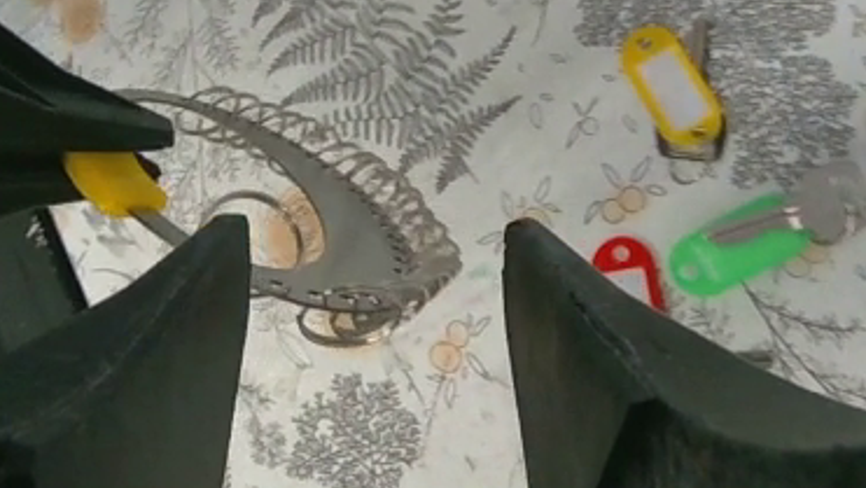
Question: If both were the same real size, which would look smaller in the photo: the yellow tag at [108, 180] or the yellow-tagged key at [685, 110]?
Answer: the yellow-tagged key

Question: If your eyes travel down the frame, which of the yellow-tagged key at [685, 110] or the red tag at [622, 253] is the final one they meet?
Answer: the red tag

Question: Suppose the image is cut down the middle and the two halves trade places. Would the yellow tag at [108, 180] then sit in the left-hand half?
Answer: no

Question: Would the lens need a longer focus distance for the yellow-tagged key at [685, 110] than for the yellow tag at [108, 180]?
Answer: yes

Question: If a strip of tape covers one side edge of the picture far enough to hide the red tag at [622, 253] but not the yellow tag at [108, 180], which edge is it on: left or right?
Answer: right

